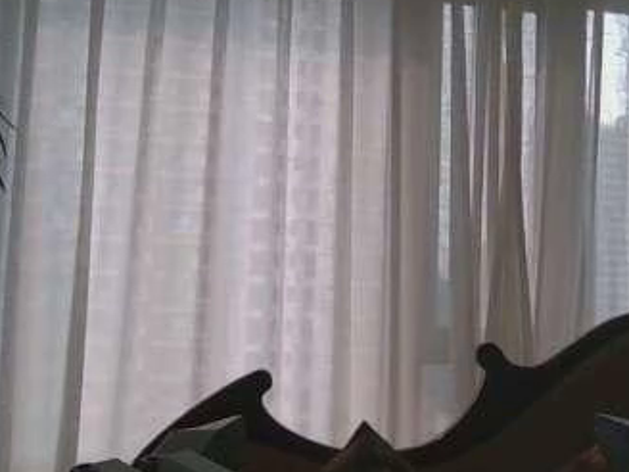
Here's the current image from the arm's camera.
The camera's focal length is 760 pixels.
- Tell me the distance from the viewpoint to the point at (127, 344). Report lengths in m. Just the number.
= 2.29
- For this image, determine the depth of the point at (332, 52). Report lengths in m. Just the number.
= 2.45
- Now determine: the point at (478, 436) or the point at (340, 141), which is farther from the camera?
= point at (340, 141)
- What's the range from the camera to the point at (27, 355) (m)? Just the number.
= 2.26
- depth of the point at (231, 357)
Report lengths in m. Just the number.
= 2.31
